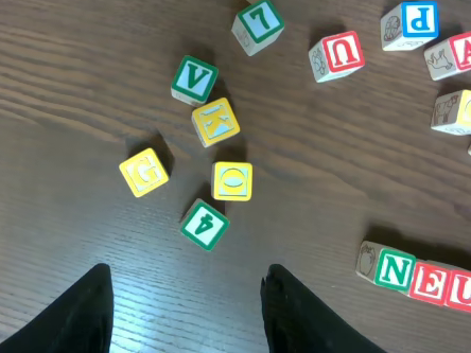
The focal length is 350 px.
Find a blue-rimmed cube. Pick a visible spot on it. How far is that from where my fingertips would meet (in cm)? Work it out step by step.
Where the fingertips would meet: at (181, 284), depth ≈ 9.5 cm
Blue-rimmed cube: at (410, 24), depth ≈ 27.8 cm
Ahead = object depth - fingertip depth = 27.8 - 9.5 = 18.3 cm
Right of the fingertips ≈ 18.5 cm
Down from the fingertips ≈ -14.6 cm
Distance = √(ahead² + right² + down²) = √(18.3² + 18.5² + (-14.6)²) = 29.8 cm
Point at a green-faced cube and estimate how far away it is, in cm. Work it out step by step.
Pixel: (259, 22)
Opposite edges: (238, 39), (277, 13)
Size in the image = √((277 - 238)² + (39 - 13)²) = 47 px
Actual size ≈ 3.7 cm
Distance = focal length · actual size / size in the image = 350 · 3.7 / 47 = 27.6 cm
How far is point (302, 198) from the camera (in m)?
0.303
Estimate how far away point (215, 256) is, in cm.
30.0
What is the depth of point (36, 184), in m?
0.300
